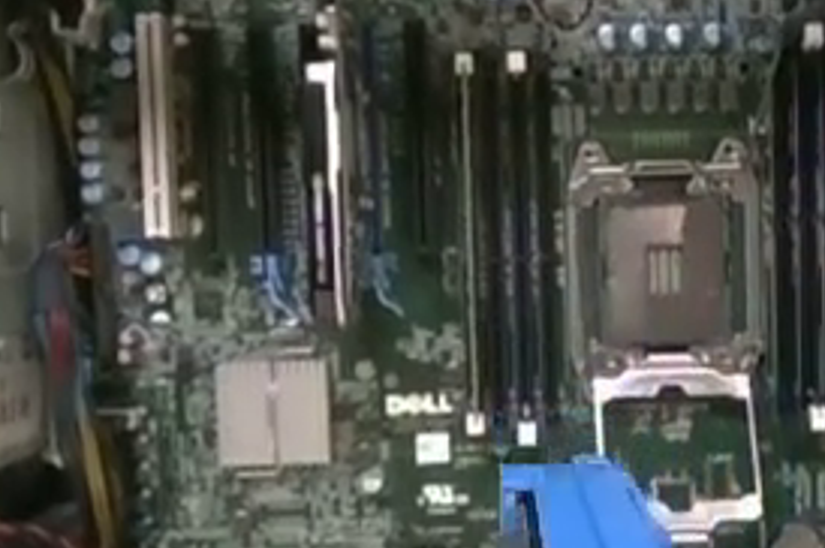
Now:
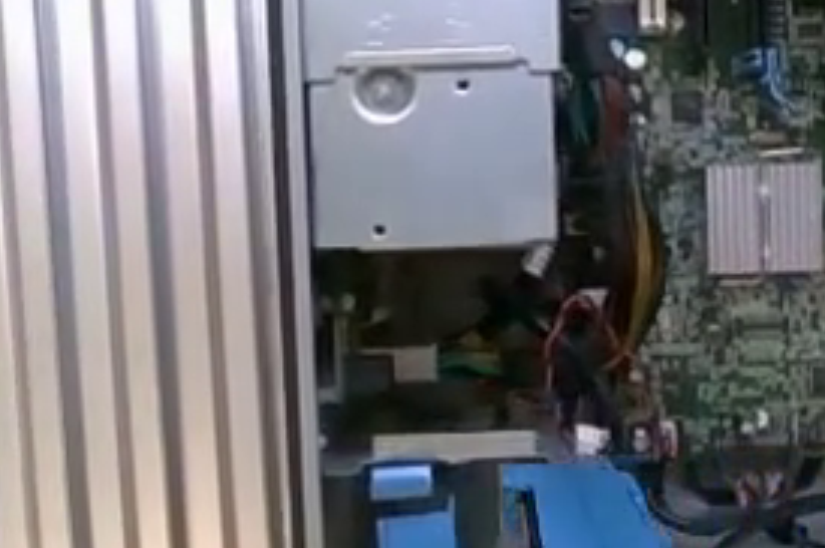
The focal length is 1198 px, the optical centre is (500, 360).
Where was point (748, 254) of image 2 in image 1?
[259, 447]
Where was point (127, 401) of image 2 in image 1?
out of view
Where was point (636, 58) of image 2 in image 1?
[152, 262]
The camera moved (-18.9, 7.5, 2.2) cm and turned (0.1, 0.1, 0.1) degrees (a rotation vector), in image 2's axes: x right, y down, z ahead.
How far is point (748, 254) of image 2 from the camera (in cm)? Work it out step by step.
In image 1: (259, 447)
Lens distortion: small
Corrected for the turn = (259, 447) rotated by (-0.1, -0.1, -0.1) degrees = (257, 450)
Shift in x = 257 − 748 = -491 px
Pixels from centre = 257 − 500 = -243 px
Depth = (focal length × move right − pixels from centre × move ahead) ÷ shift = (1198 × (-18.9) − (-243) × 2.2) ÷ (-491) = (-22642.2 − (-534.6)) ÷ (-491) = -22107.6 ÷ (-491) = 45.0 cm
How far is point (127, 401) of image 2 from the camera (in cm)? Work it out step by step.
In image 1: out of view, so can't triangulate
Depth ≈ 48.5 cm
